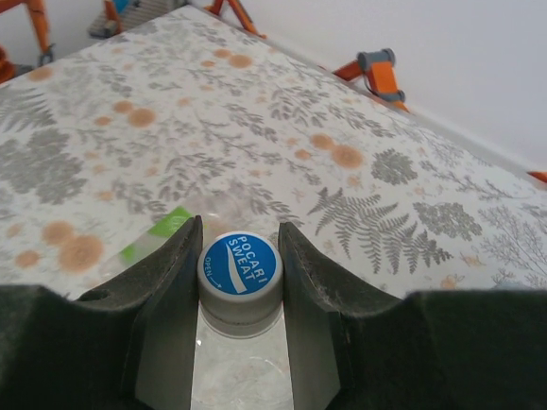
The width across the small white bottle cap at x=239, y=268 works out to 2.6 cm.
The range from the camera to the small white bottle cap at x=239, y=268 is 12.1 cm.
